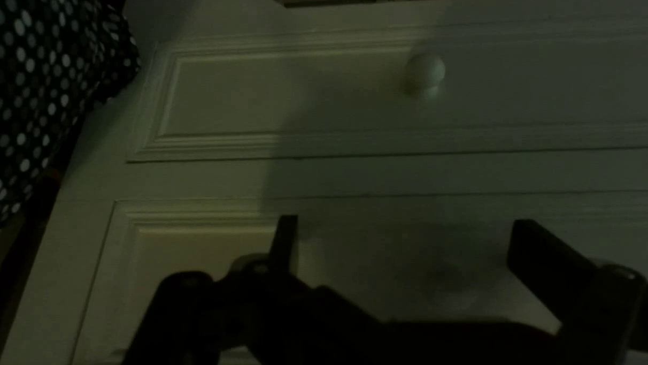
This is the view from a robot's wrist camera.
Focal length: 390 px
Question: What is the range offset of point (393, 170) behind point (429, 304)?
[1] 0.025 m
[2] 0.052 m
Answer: 1

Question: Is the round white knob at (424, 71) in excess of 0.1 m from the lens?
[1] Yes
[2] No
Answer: 1

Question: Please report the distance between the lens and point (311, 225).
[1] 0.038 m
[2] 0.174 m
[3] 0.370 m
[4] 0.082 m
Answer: 2

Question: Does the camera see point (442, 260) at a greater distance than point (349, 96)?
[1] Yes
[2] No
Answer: 2

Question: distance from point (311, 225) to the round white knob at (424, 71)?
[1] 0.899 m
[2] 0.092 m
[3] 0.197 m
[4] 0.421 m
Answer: 2

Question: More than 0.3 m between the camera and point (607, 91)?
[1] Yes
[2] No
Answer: 2

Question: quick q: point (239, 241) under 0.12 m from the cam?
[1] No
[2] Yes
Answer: 1

